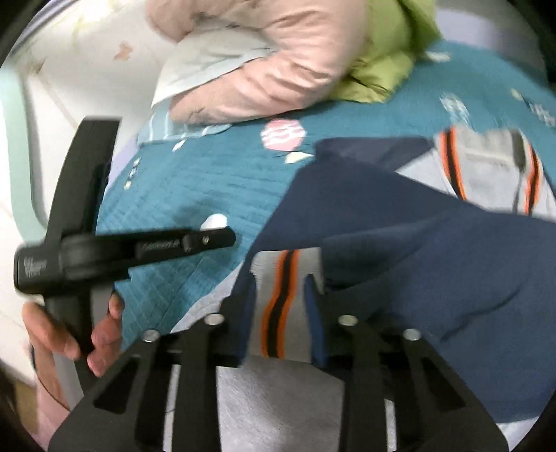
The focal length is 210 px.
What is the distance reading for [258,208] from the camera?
0.750 ft

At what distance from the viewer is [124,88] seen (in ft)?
1.617

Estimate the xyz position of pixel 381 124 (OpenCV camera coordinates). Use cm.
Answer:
(13.4, -13.1, 22.8)

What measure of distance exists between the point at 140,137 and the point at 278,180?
649 millimetres

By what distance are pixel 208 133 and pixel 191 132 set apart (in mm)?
93

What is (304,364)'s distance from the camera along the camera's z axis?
11.6 cm

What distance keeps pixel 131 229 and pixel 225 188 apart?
22.9 centimetres

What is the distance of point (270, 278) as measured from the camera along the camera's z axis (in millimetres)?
146

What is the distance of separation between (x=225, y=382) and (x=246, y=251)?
0.121 m

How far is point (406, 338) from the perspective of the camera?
2.45 inches

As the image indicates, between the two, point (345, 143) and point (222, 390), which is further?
point (345, 143)

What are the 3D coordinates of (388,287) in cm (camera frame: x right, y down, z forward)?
(6.5, 3.6, 11.0)

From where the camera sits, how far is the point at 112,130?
0.087m

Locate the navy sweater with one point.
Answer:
(417,250)

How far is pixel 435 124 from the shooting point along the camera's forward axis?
19.1cm

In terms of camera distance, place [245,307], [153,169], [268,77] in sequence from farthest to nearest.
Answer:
[153,169] > [268,77] > [245,307]

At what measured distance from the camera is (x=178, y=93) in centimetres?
35.7

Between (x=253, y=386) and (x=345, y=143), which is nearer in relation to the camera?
(x=253, y=386)
